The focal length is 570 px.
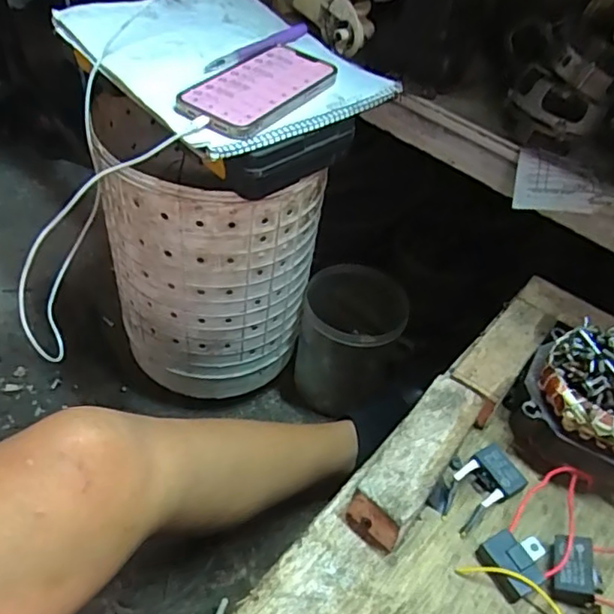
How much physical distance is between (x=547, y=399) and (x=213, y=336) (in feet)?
1.289

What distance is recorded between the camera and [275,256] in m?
0.614

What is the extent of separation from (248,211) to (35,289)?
512mm

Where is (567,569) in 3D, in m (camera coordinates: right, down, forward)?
(0.163, 0.164, 0.358)

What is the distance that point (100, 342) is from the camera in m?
0.868

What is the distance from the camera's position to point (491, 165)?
582 millimetres

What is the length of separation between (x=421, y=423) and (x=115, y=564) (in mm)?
241

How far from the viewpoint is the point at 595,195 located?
20.32 inches

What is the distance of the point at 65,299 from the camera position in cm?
88.3

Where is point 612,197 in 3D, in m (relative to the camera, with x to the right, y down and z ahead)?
(0.274, -0.099, 0.514)

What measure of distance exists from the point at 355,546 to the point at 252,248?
1.045 ft

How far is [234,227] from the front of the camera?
561 mm

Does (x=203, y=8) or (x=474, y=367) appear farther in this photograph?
(x=203, y=8)

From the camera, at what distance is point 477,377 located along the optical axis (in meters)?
0.436

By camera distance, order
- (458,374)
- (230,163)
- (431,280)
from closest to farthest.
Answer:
1. (458,374)
2. (230,163)
3. (431,280)

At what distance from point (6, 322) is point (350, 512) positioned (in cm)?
67.3

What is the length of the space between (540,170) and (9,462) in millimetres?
505

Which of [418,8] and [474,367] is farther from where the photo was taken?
[418,8]

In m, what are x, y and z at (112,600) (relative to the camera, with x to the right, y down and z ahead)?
(-0.212, 0.320, 0.625)

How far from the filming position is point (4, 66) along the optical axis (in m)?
1.048

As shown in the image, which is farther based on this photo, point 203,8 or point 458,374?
point 203,8

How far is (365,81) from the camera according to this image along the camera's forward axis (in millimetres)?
563

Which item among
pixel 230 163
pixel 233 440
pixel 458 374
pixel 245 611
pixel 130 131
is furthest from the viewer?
pixel 130 131
